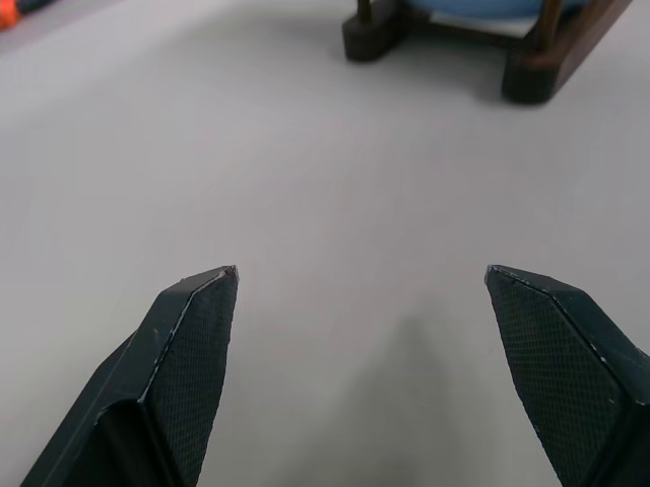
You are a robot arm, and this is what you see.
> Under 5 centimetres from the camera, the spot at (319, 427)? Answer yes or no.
No
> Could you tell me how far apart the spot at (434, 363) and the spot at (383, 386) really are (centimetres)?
1.5 centimetres
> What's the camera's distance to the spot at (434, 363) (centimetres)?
11.0 centimetres
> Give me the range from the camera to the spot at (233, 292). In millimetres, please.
97 millimetres
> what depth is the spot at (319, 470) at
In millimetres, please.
93 millimetres
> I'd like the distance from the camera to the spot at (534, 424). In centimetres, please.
8.0 centimetres
